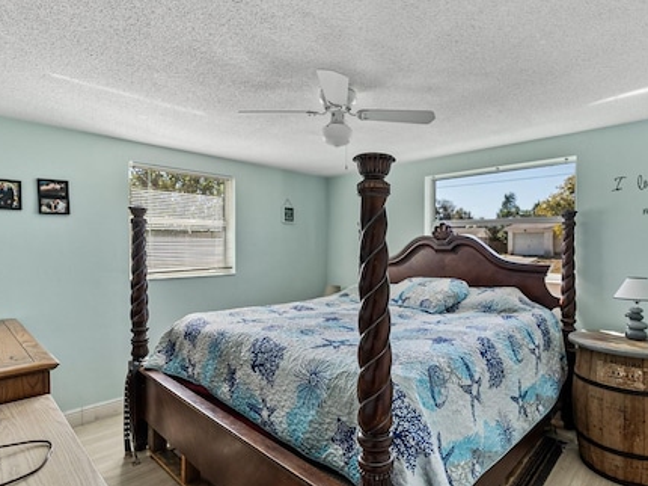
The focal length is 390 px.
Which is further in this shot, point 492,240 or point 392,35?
point 492,240

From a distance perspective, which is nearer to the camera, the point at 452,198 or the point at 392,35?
the point at 392,35

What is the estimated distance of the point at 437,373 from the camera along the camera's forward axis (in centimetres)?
165

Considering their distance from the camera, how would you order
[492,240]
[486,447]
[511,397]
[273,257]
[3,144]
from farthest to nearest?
1. [273,257]
2. [492,240]
3. [3,144]
4. [511,397]
5. [486,447]

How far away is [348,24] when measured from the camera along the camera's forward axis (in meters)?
1.66

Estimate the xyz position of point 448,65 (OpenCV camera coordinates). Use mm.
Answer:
(644, -898, 1969)

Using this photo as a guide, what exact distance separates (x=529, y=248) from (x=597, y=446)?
1662 millimetres

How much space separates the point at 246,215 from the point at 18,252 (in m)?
1.91

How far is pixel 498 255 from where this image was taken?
10.8 feet

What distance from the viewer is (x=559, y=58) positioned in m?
1.84

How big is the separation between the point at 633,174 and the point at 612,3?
5.84ft

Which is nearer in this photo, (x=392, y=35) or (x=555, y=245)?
(x=392, y=35)

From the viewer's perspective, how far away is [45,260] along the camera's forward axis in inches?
126

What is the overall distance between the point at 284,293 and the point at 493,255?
2.48 m

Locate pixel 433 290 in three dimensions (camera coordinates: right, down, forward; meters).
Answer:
(0.91, 0.39, 3.14)

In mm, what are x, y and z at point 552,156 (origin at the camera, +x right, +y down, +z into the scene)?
(1945, -731, 3157)

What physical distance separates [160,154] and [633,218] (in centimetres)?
393

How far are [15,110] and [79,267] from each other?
45.9 inches

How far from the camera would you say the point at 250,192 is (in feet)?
14.5

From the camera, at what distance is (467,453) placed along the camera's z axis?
1598mm

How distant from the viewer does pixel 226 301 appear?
422 cm

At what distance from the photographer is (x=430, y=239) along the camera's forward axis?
12.4ft

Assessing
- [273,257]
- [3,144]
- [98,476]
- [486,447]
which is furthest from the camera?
[273,257]
